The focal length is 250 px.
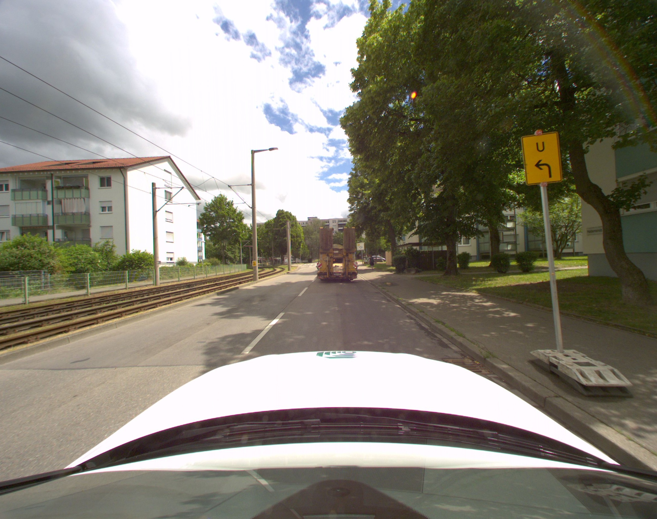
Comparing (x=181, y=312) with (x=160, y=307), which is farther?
(x=160, y=307)

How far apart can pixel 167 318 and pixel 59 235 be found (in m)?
32.5

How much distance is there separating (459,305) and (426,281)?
6.74m

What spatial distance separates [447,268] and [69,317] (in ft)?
53.1

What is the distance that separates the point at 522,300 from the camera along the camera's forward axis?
676cm

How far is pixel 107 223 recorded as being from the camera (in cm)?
2668

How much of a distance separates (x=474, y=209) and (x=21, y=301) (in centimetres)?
2136

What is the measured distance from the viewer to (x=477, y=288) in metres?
9.24

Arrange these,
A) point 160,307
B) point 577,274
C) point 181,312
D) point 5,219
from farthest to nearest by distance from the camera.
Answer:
1. point 5,219
2. point 577,274
3. point 160,307
4. point 181,312

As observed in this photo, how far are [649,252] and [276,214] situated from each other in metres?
63.8

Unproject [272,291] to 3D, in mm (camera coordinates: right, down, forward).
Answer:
(-2908, 1591, 11784)

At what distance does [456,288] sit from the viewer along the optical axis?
10154mm

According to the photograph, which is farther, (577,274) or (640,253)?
(577,274)

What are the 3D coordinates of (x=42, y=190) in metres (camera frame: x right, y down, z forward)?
(-31.28, -7.17, 26.46)

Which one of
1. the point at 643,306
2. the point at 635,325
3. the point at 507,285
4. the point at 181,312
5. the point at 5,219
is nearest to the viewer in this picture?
the point at 635,325

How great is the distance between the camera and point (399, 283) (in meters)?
13.3

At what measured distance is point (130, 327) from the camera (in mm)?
5768

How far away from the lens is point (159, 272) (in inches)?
715

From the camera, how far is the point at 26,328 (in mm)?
6692

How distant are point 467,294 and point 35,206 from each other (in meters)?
41.5

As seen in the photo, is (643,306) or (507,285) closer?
(643,306)

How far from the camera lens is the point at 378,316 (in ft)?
21.2

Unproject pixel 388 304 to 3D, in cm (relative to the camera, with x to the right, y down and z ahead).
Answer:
(183, 152, 818)
